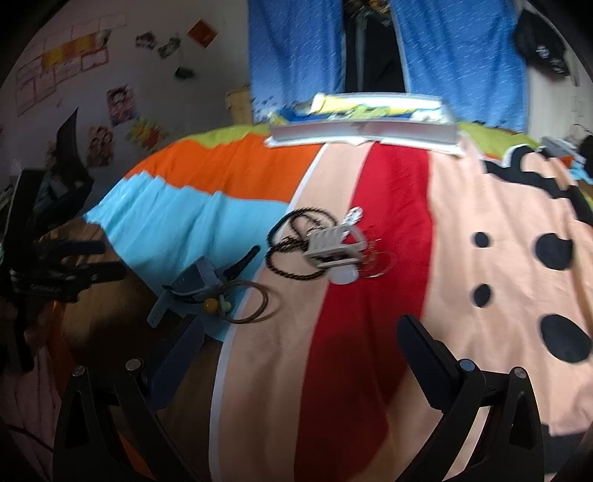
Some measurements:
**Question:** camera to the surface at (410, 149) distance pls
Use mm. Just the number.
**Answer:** 290

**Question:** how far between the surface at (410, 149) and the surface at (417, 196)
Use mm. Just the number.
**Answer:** 101

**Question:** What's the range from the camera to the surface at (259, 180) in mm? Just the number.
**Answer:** 370

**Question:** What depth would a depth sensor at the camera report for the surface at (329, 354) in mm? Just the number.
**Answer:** 171

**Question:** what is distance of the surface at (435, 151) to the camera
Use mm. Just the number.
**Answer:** 278

